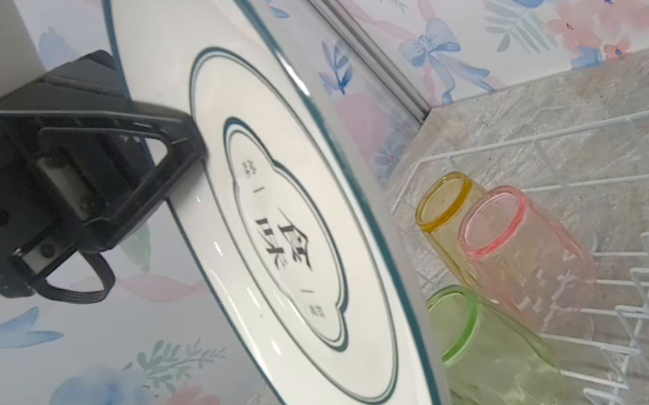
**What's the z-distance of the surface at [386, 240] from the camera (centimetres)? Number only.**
11.9

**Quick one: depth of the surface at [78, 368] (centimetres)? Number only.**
79.6

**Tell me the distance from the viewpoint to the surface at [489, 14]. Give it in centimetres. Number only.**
71.6

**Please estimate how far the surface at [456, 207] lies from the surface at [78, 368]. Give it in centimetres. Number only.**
59.6

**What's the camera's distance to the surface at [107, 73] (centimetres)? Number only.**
24.0

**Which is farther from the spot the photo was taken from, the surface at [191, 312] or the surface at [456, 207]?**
surface at [191, 312]

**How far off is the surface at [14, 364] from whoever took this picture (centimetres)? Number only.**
76.8

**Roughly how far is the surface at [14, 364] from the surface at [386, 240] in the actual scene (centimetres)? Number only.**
78.4

